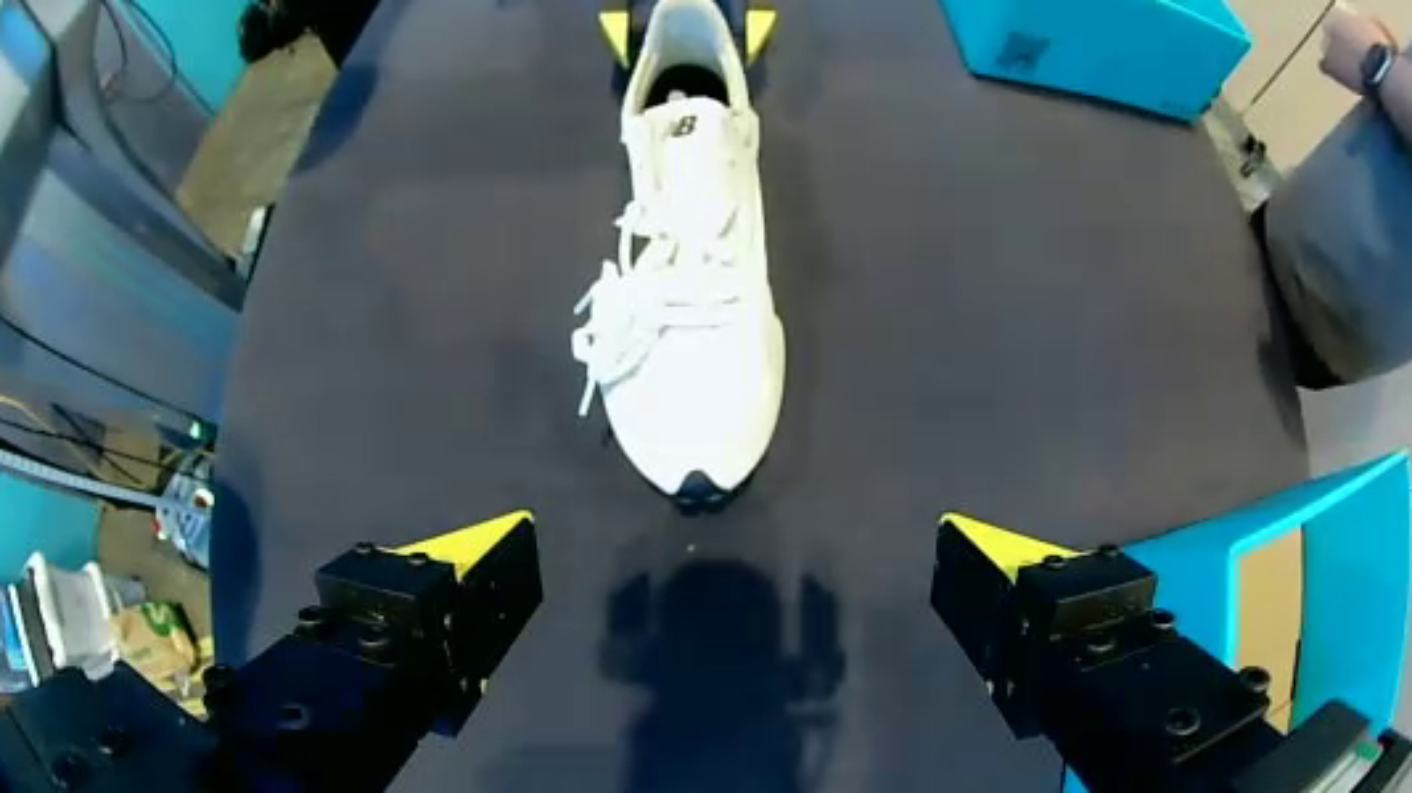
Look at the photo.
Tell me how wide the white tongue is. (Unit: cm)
3.8 centimeters
